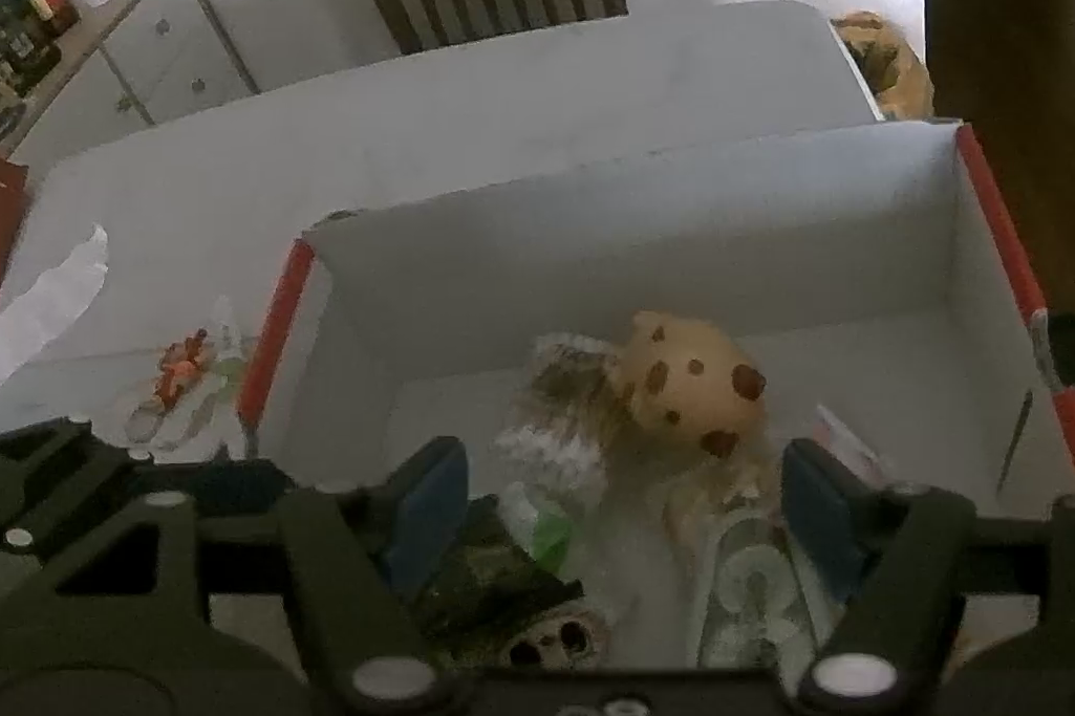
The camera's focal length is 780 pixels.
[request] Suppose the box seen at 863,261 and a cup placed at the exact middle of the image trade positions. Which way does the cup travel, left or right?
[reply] right
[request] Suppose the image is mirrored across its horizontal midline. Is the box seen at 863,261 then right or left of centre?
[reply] right
